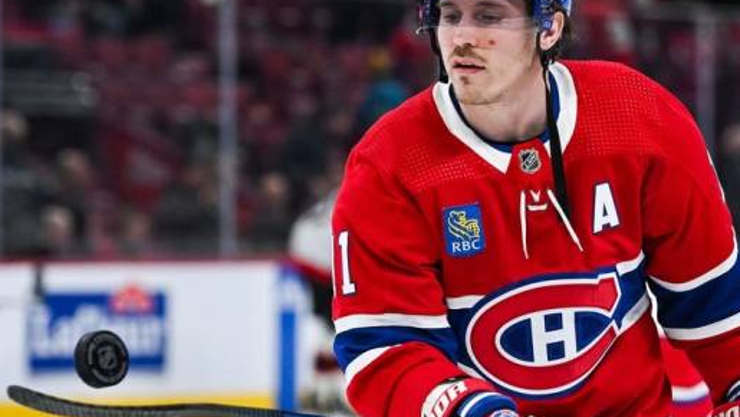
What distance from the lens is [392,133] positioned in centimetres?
418

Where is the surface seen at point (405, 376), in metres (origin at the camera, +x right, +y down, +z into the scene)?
(0.04, 0.20, 4.02)

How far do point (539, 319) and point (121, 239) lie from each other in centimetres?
1101

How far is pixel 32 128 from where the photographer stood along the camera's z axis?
14353mm

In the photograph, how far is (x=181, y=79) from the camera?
15.0m

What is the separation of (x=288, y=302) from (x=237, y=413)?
1173 cm

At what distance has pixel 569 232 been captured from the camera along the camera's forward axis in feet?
13.4

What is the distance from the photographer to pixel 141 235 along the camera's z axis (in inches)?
594

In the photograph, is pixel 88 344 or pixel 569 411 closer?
pixel 88 344

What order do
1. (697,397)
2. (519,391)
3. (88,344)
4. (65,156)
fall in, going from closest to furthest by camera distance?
(88,344)
(519,391)
(697,397)
(65,156)

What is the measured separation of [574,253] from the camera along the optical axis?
4.11 m

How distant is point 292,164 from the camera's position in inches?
614

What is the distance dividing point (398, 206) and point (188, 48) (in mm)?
11052

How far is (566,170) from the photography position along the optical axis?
4.13m

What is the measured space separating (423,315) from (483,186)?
17 cm

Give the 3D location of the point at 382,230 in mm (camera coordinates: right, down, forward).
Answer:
(15, 26, 4070)

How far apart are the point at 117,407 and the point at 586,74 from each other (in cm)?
110

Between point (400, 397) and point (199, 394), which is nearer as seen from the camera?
point (400, 397)

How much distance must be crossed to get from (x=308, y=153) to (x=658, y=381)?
1134 cm

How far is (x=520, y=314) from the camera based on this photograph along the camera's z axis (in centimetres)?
410

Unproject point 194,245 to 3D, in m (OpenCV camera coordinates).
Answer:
(-0.77, 0.16, 15.23)

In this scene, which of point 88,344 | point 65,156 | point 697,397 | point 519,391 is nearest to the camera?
point 88,344

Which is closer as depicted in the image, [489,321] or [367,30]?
[489,321]
